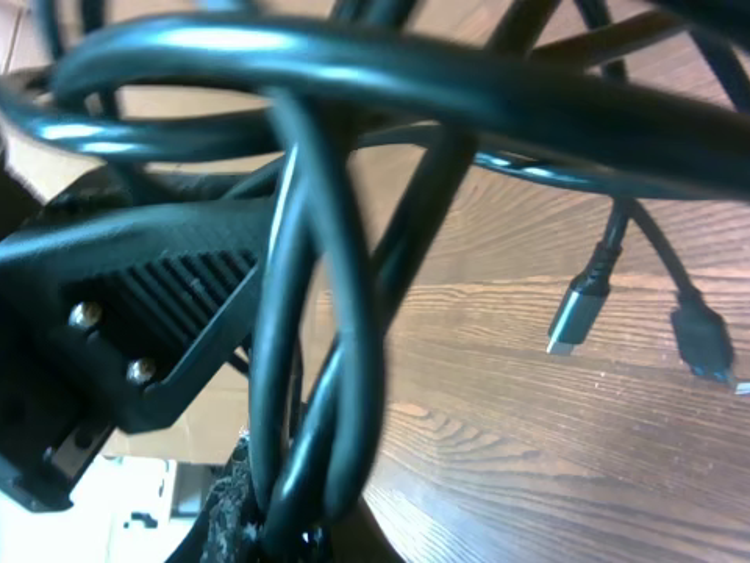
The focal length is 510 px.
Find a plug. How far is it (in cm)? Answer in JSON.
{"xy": [702, 337], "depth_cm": 34.9}
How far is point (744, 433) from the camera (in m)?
0.318
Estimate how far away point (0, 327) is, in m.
0.124
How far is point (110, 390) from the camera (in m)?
0.139
